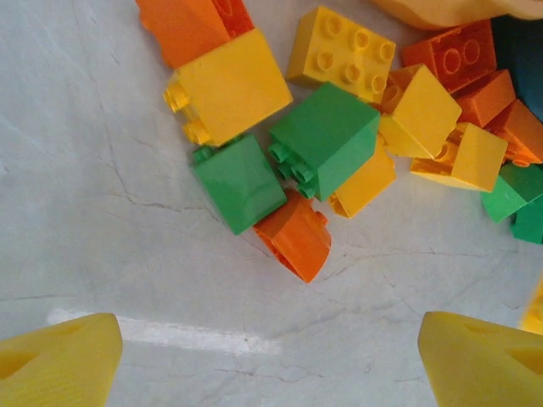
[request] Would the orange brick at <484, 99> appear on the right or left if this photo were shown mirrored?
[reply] left
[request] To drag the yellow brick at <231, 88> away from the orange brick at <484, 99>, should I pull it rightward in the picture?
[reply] no
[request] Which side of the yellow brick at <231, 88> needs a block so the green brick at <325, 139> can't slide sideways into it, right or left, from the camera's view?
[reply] right
